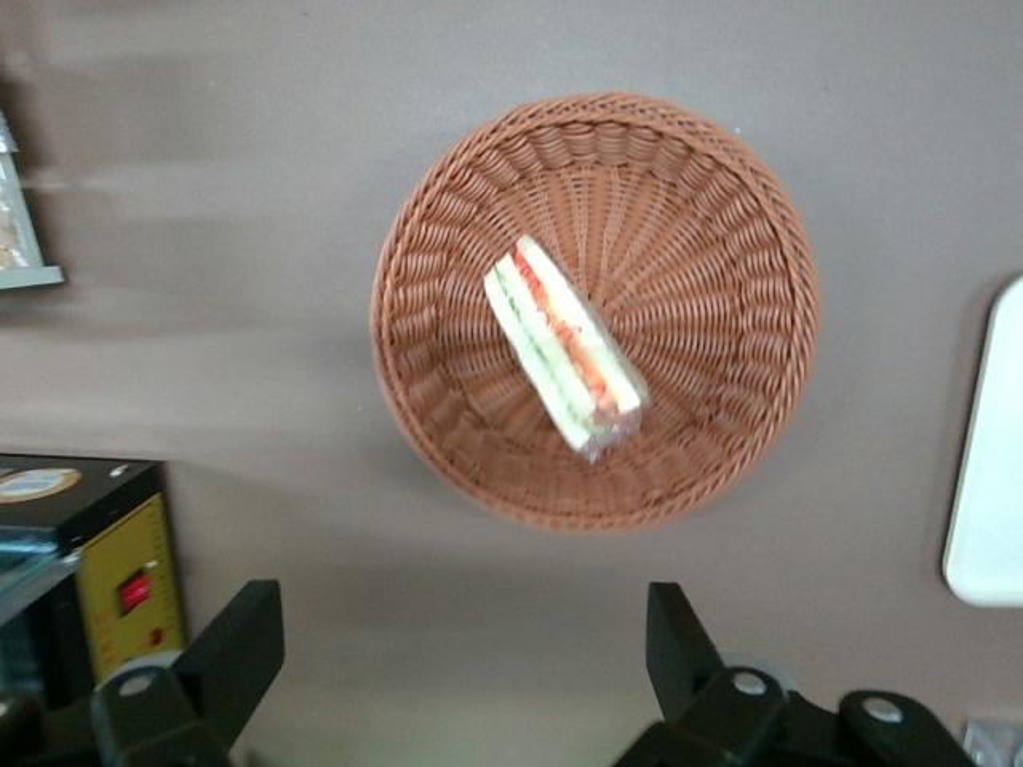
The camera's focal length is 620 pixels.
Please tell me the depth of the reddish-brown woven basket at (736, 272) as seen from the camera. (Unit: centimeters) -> 43.5 cm, roughly.
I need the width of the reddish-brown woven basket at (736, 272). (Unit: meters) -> Close to 0.289 m.
